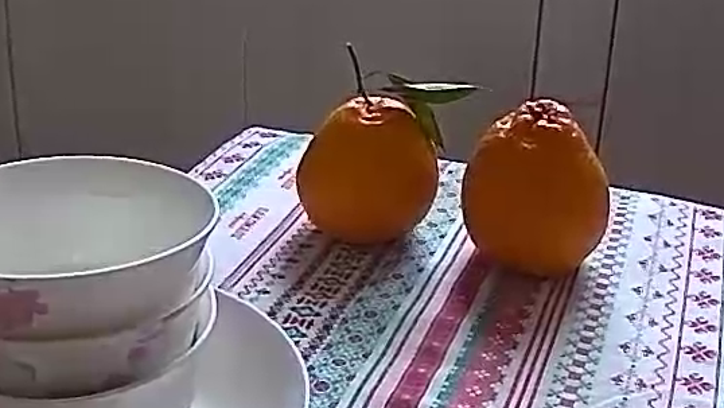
Q1. Wider than 10 cm? I mean the orange @ (534, 185). Reply YES or NO.
A1. NO

Q2. How far off is the bowl @ (32, 245) from the orange @ (534, 185) (centimeters)? No need to be exact. Just the number.
A2. 26

Q3. How far does the camera sit from the bowl @ (32, 245) (centimeters)? No need to be exact. Just the number.
A3. 35

Q4. How far does the camera sit from the orange @ (534, 185) (centimeters)? No need to be exact. Just the number.
A4. 52

